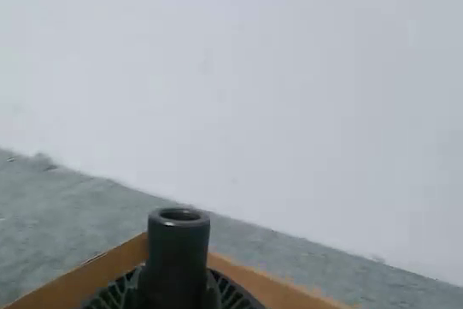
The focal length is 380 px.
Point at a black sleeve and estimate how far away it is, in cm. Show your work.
Position in the image: (177, 266)
Edges: (142, 269), (206, 274)
Apparent size = sqrt((206 - 142)^2 + (274 - 269)^2) = 64 px
Real size: about 1.9 cm
Distance = focal length * real size / apparent size = 380 * 1.9 / 64 = 11.3 cm
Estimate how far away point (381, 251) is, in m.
0.40
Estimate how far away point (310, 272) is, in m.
0.36
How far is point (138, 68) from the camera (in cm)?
43.5
